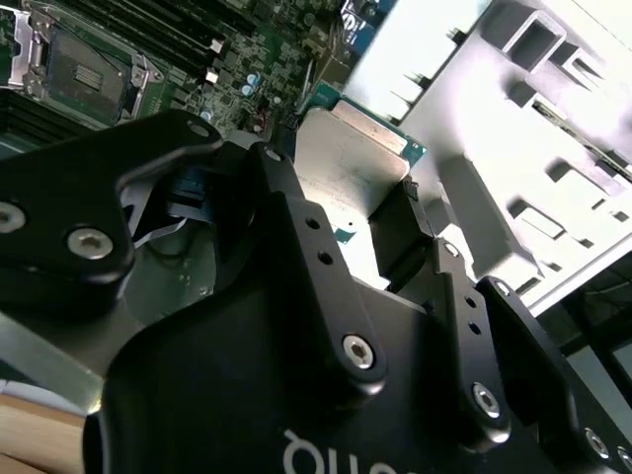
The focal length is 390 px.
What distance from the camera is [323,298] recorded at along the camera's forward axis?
0.07 metres

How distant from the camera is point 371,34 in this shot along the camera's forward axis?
6.68 inches

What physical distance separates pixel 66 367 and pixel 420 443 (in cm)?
6.0

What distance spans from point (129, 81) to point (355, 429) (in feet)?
1.05

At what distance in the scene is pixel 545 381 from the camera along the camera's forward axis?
0.10m

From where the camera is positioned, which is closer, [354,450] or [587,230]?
[354,450]

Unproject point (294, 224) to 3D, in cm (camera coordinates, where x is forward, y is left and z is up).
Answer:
(8.6, 0.4, 0.2)

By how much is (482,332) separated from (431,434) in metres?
0.03

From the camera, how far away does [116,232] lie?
6.7 cm

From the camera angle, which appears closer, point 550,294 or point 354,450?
point 354,450

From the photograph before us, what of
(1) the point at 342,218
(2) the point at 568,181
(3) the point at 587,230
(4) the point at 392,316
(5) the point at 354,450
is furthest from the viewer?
(3) the point at 587,230

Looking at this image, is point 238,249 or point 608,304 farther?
point 608,304

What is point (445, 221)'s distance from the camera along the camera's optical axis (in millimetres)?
351

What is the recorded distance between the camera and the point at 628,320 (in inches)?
54.70

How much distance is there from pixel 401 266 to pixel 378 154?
0.137 ft

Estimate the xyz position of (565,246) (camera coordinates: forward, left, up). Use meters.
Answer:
(0.409, -0.265, -0.011)

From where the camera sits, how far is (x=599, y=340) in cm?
131.4

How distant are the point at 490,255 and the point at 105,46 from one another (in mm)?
311

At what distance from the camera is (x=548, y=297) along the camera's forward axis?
456 millimetres

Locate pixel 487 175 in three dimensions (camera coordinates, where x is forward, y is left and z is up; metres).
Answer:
(0.356, -0.158, 0.055)

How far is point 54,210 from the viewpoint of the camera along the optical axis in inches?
2.55

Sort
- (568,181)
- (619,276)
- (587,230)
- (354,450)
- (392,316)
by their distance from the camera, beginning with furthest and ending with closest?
(619,276) > (587,230) > (568,181) > (392,316) > (354,450)

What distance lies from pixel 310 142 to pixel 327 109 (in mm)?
13
